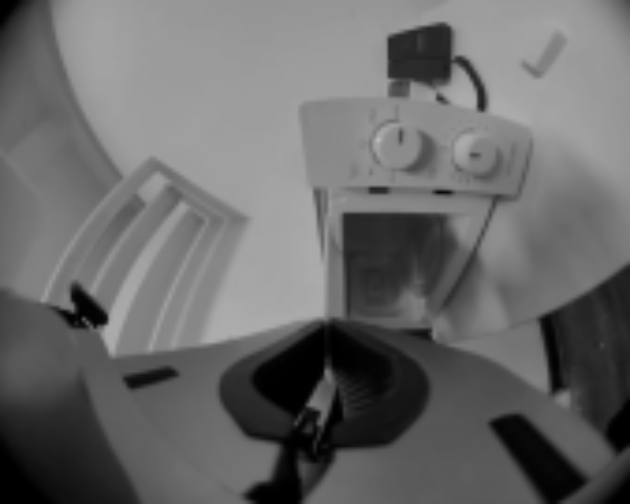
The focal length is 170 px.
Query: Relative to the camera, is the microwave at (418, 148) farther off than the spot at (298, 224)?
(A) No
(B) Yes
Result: A
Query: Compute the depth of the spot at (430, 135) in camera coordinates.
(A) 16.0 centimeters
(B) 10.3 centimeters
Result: B
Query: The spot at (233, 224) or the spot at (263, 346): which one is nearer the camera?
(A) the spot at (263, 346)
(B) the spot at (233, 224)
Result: A
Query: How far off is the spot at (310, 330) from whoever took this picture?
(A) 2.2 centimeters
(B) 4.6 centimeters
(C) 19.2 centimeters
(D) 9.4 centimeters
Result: D
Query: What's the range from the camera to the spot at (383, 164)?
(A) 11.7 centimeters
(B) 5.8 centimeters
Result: A
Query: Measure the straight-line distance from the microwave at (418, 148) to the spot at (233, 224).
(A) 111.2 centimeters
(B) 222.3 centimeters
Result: A
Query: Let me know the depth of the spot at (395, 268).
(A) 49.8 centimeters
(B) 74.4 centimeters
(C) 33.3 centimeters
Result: A
